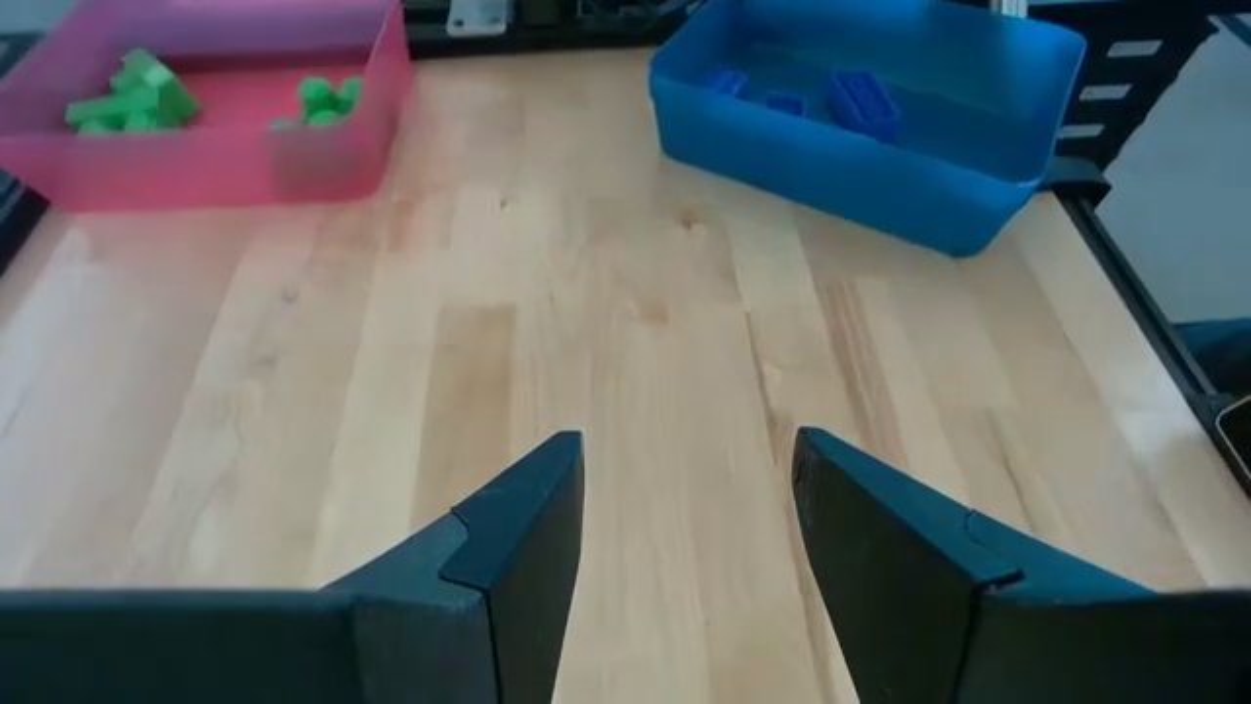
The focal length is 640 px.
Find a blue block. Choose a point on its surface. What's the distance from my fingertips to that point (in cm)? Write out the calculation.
Where the fingertips would meet: at (689, 468), depth ≈ 11.0 cm
Blue block: at (862, 106), depth ≈ 46.4 cm
Ahead = object depth - fingertip depth = 46.4 - 11.0 = 35.4 cm
Right of the fingertips ≈ 16.1 cm
Down from the fingertips ≈ -20.5 cm
Distance = √(ahead² + right² + down²) = √(35.4² + 16.1² + (-20.5)²) = 44.0 cm
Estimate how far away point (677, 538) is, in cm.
30.7
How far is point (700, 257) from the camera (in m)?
0.412
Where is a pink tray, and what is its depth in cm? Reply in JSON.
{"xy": [241, 47], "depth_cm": 52.6}
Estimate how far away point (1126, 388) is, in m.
0.349
